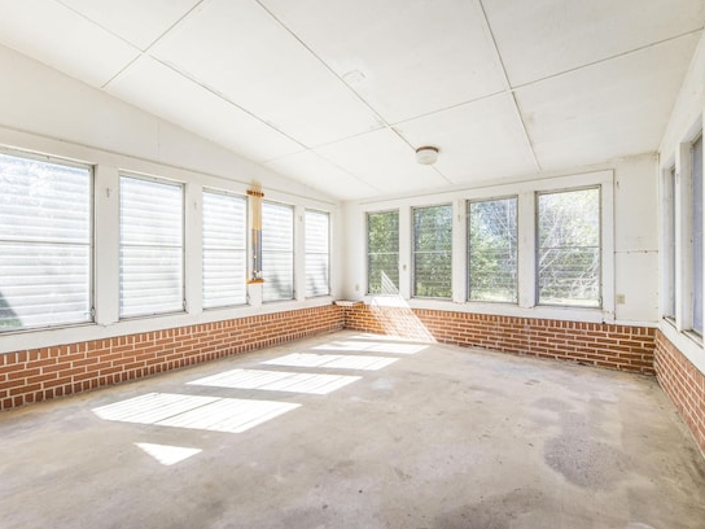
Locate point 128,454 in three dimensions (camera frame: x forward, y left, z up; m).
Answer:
(2.39, 1.58, -1.34)

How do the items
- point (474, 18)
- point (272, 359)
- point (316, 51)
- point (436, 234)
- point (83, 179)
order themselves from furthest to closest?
point (436, 234), point (272, 359), point (83, 179), point (316, 51), point (474, 18)

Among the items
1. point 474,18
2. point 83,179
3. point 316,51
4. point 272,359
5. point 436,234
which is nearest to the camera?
point 474,18

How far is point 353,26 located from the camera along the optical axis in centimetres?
265

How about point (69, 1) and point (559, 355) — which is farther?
point (559, 355)

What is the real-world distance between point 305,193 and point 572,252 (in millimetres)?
4286

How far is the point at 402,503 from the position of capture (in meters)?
1.92

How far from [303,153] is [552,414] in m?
4.30

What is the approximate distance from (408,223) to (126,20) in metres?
4.66

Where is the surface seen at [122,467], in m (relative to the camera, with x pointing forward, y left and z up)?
(2.23, 1.52, -1.34)

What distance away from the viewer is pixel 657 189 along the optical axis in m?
4.13

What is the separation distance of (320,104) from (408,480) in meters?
3.51

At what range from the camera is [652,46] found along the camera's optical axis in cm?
259

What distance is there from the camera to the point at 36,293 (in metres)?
3.33

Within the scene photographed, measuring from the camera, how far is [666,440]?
2634 mm

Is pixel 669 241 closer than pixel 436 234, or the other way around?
pixel 669 241

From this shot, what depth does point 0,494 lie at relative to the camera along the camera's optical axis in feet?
6.41

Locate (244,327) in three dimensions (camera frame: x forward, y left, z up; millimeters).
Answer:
(5155, 1643, -950)

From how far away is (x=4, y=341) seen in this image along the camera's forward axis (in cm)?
308

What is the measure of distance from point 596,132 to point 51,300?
606 centimetres

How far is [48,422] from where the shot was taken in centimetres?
286

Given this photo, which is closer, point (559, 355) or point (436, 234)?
point (559, 355)

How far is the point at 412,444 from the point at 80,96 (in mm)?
4623
